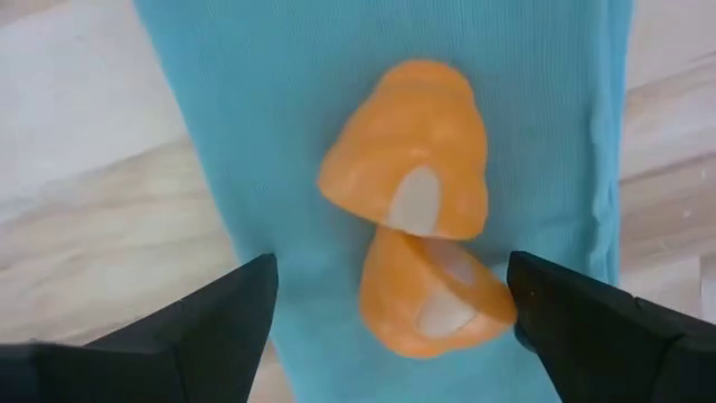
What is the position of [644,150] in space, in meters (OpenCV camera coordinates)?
(0.087, -0.016, 0.109)

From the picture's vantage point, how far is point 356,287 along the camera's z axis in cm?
11.6

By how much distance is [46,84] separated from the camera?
0.106m

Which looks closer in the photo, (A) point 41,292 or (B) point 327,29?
(B) point 327,29

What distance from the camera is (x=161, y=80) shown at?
0.104 m

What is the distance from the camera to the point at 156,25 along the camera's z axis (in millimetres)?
93

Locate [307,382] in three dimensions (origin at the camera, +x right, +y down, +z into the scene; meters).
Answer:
(-0.018, 0.063, 0.128)

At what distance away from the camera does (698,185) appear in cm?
11.3

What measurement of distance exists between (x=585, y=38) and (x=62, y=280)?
0.182 metres

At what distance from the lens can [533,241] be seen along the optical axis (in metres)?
0.111

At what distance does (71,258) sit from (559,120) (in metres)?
0.163

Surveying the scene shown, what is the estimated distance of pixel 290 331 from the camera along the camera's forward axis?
0.122 meters

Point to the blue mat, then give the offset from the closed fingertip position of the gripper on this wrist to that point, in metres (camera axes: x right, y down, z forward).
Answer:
(280, 123), offset (-0.032, -0.040, -0.012)

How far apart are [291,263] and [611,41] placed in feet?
0.360

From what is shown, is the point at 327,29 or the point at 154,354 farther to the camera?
the point at 327,29

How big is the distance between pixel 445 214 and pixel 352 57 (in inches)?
1.81

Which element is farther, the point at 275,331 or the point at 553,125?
the point at 275,331

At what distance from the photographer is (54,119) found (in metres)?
0.109
